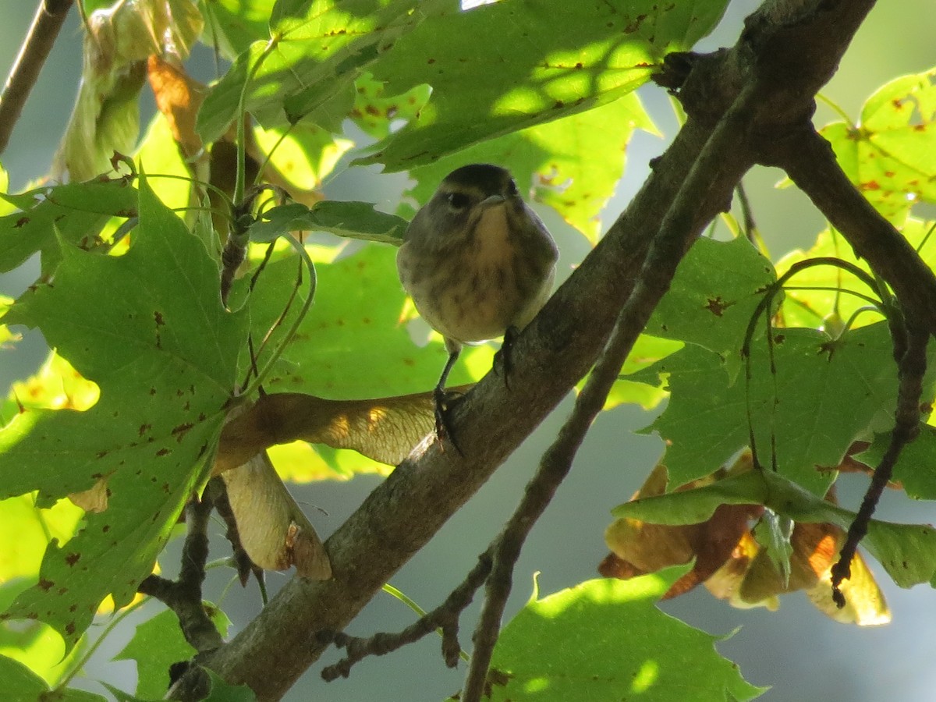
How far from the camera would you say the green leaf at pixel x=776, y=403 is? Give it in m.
0.360
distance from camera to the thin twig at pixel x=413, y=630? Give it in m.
0.317
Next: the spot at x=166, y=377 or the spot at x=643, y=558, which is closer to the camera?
spot at x=166, y=377
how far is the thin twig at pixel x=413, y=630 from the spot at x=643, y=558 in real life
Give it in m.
0.095
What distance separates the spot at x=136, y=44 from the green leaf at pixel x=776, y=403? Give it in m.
0.205
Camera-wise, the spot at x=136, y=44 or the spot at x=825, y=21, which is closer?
spot at x=825, y=21
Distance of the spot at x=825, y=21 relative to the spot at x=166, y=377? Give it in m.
0.158
